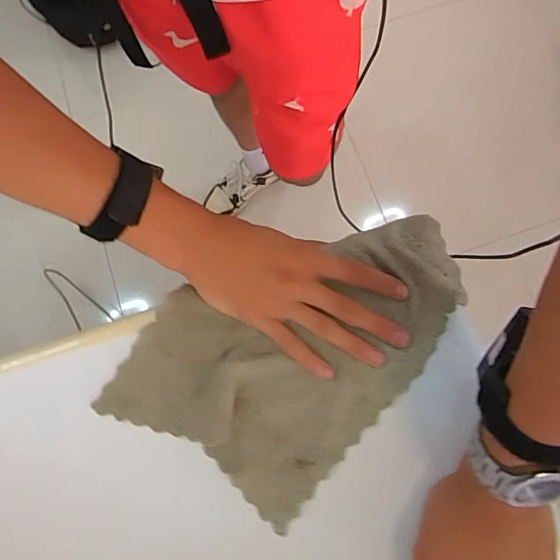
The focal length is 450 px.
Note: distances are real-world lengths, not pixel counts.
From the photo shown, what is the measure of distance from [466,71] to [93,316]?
1597mm

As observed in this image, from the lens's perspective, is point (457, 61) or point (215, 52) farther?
point (457, 61)

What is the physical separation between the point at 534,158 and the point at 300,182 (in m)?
0.935

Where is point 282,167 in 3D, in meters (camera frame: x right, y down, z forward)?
(0.005, -0.192, 0.769)

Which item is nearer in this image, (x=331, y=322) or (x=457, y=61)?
(x=331, y=322)

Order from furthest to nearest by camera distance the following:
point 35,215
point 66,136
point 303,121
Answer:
point 35,215 → point 303,121 → point 66,136

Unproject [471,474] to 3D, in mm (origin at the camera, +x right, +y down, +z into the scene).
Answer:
(139, 142, 329)

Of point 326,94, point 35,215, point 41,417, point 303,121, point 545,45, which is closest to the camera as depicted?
point 41,417

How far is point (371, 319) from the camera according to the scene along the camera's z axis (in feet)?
1.179

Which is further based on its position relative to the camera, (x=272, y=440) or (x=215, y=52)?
(x=215, y=52)

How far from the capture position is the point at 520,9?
157.3cm

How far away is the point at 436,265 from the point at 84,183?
273 millimetres

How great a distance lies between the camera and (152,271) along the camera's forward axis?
1420 mm

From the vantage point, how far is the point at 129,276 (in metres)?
1.409

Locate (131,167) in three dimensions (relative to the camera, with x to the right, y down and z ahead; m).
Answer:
(-0.103, -0.078, 0.311)

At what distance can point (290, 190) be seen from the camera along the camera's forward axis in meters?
1.505

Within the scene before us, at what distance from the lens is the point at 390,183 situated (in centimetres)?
190.2

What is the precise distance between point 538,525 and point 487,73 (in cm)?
170.4

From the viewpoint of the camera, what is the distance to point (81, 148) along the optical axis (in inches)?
11.55

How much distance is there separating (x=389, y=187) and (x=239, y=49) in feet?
4.762

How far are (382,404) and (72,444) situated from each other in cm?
37.2

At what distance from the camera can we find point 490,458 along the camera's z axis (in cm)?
28.3

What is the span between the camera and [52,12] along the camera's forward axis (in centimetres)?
152.6
